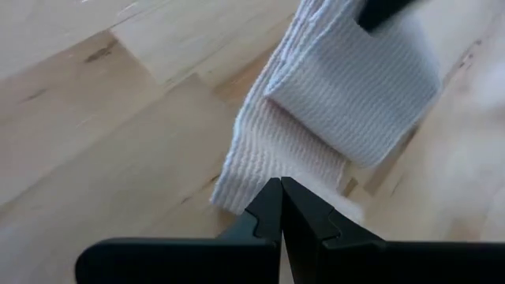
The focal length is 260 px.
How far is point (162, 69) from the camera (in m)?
0.135
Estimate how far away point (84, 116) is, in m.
0.116
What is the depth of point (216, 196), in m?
0.121
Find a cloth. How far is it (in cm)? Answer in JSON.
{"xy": [348, 81], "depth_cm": 13.5}
